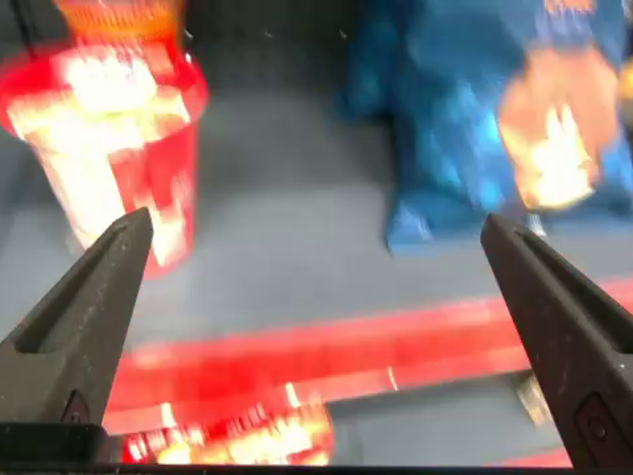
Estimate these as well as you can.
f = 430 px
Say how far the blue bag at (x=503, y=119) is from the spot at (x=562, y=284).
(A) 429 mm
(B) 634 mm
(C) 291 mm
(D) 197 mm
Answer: D
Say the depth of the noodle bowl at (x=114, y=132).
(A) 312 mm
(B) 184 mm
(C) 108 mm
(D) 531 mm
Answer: B
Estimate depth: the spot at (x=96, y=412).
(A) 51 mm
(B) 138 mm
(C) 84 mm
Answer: C
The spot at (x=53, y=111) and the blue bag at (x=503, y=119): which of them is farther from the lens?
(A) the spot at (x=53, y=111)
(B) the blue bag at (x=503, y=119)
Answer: B
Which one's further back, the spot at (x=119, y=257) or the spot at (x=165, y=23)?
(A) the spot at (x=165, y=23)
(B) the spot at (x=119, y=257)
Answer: A
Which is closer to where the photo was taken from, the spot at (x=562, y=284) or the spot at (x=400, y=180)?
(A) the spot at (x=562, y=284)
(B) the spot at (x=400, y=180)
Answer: A
